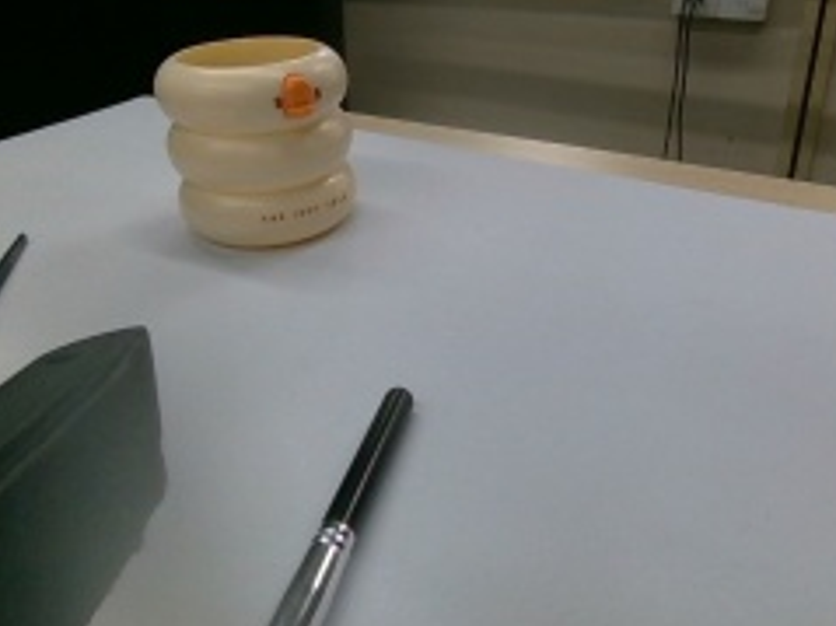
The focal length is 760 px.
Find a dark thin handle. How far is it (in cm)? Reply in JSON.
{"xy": [355, 491], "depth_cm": 24.4}
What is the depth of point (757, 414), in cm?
28.1
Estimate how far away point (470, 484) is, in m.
0.256
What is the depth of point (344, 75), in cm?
41.2
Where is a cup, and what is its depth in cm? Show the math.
Pixel: (250, 89)
Edges: (168, 151), (352, 131)
Size in the image = √((352 − 168)² + (151 − 131)²) = 185 px
Physical size ≈ 9.9 cm
Distance = focal length × physical size / size in the image = 760 × 9.9 / 185 = 40.7 cm
